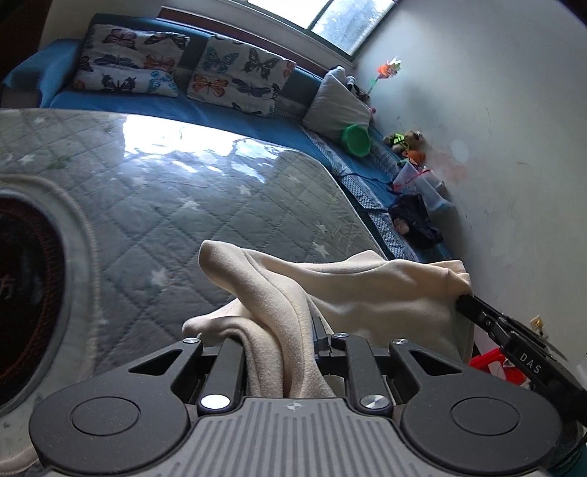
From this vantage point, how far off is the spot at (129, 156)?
0.308 m
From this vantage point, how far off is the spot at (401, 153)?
2.031 m
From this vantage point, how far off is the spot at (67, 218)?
0.208 m
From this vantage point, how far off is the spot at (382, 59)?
2.148 m
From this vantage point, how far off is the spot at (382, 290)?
0.213 m
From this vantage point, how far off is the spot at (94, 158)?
0.270 m
